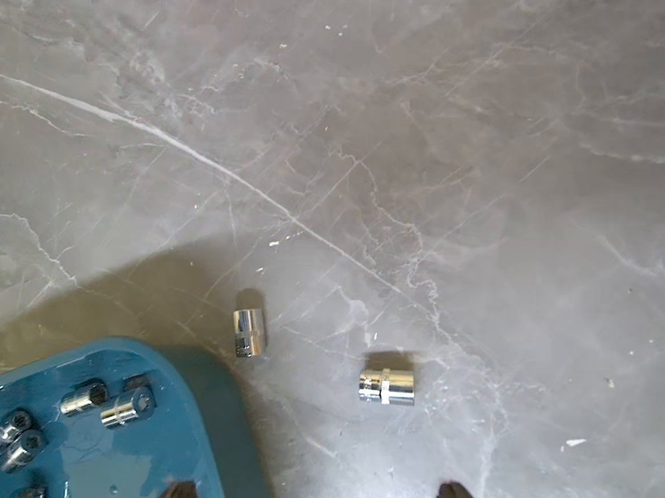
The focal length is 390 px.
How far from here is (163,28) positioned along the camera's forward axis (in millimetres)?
273

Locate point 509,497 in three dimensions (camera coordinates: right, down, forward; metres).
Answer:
(0.091, 0.121, 0.201)

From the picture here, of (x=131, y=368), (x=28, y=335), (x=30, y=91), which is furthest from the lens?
(x=30, y=91)

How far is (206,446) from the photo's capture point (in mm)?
164

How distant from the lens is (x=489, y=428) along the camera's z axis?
206 mm

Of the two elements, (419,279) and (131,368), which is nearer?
(419,279)

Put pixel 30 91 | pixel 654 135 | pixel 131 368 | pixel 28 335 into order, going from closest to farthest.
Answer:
pixel 654 135 < pixel 131 368 < pixel 28 335 < pixel 30 91

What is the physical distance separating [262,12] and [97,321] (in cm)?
22.4

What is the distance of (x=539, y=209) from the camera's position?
214 mm

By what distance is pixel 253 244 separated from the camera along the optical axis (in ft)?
0.79

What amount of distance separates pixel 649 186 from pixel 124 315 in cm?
31.1

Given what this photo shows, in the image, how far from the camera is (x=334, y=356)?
0.23 m

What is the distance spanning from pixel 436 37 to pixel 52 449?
356 mm

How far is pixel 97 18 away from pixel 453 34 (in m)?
0.25

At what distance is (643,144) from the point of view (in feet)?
0.69

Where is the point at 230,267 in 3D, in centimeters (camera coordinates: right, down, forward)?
(-6.5, 1.2, 24.3)

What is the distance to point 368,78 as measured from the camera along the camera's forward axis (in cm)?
24.0

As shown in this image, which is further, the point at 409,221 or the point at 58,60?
the point at 58,60

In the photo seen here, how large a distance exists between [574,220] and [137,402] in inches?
10.51

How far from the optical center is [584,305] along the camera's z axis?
8.06 inches

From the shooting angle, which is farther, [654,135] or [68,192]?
[68,192]

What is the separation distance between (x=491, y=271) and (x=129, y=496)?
264 mm

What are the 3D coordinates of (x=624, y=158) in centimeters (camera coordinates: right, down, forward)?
(14.4, -4.1, 21.0)
